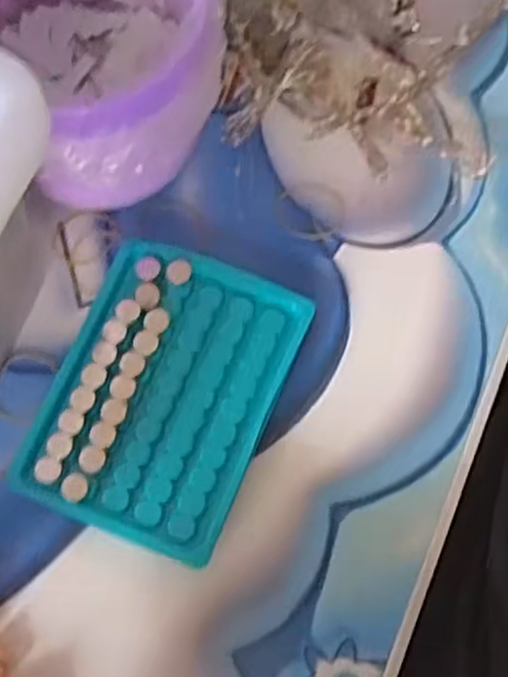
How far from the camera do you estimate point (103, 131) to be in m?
0.30

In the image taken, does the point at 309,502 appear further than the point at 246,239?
No

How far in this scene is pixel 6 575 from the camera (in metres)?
0.31

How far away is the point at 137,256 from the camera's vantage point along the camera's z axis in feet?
1.15

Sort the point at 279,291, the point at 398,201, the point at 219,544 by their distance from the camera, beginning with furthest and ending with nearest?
1. the point at 398,201
2. the point at 279,291
3. the point at 219,544

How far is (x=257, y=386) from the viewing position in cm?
33.3

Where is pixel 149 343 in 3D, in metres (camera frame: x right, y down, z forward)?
(-0.048, 0.004, 0.334)

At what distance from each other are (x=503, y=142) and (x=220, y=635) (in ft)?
0.93

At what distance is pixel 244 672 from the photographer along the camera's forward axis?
295mm

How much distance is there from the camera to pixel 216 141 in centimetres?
38.4

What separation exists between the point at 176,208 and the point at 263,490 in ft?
0.49

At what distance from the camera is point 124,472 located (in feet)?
1.04

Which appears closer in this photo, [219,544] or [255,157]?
[219,544]

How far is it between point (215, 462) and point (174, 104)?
148mm

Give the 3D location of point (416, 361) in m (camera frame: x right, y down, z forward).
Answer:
(0.074, 0.013, 0.343)

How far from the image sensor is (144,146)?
12.30 inches

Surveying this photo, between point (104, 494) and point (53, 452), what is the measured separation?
1.14 inches

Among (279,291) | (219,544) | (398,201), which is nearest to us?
(219,544)

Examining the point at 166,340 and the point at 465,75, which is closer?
the point at 166,340

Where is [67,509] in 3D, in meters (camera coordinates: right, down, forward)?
(-0.080, 0.074, 0.305)

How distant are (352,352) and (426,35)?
175 millimetres

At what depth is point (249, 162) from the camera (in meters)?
0.38
